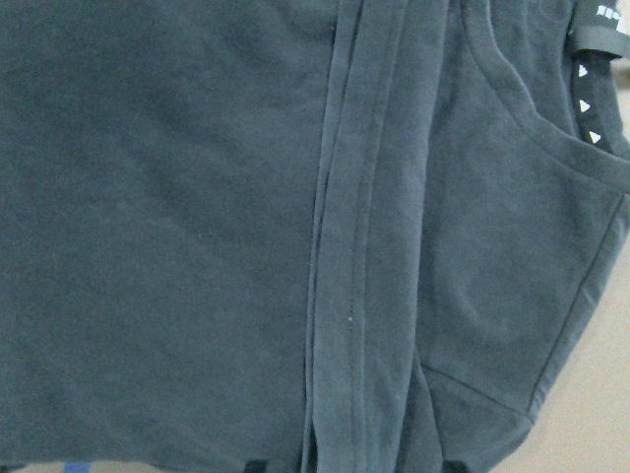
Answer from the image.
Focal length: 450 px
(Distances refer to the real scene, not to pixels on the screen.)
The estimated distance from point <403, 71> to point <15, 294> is 20.4cm.
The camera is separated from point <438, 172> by 22.8cm.
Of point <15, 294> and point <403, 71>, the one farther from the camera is point <403, 71>.
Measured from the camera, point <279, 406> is 19.3cm away.
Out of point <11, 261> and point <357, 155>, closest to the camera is point <11, 261>.
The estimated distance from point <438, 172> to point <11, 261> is 19.5cm.
